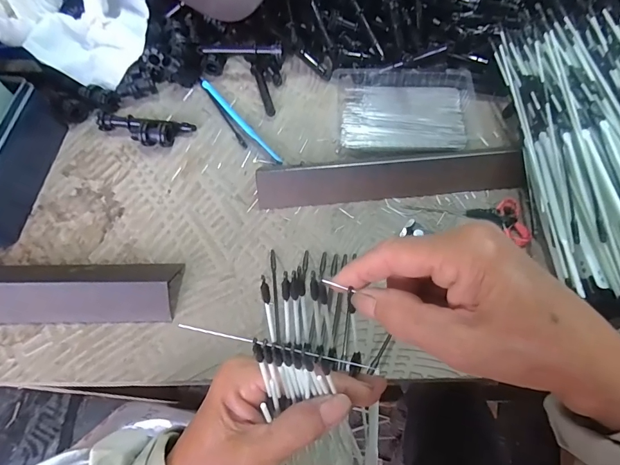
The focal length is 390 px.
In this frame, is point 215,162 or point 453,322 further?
point 215,162

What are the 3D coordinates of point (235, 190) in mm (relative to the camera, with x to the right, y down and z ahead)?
(-70, -41, 389)

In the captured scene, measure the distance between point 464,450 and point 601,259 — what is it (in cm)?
30.1

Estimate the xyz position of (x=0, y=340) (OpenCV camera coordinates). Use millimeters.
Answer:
(-244, 86, 339)

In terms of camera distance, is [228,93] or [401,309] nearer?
[401,309]

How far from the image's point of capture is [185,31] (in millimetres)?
459

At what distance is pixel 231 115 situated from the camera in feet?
1.410

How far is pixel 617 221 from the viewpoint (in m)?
0.282

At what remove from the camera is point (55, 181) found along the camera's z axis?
409 mm

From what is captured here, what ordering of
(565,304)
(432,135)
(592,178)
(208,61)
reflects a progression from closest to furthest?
(565,304)
(592,178)
(432,135)
(208,61)

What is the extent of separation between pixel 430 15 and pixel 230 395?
1.386ft

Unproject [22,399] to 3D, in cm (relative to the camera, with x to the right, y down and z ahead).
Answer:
(-76.6, 44.9, 114.4)

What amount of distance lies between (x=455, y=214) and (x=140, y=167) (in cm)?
31.3

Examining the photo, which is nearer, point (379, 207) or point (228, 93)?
point (379, 207)

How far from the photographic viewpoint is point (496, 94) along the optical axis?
0.419 metres

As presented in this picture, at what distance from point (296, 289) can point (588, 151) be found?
27.6cm

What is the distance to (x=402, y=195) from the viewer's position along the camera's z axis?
372 millimetres

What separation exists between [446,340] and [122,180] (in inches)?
13.88

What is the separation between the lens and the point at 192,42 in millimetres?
458

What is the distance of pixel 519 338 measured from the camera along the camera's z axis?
0.149 m

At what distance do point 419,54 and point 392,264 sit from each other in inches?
12.50

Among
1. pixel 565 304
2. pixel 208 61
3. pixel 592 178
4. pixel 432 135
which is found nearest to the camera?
pixel 565 304

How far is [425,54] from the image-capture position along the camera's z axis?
1.333ft
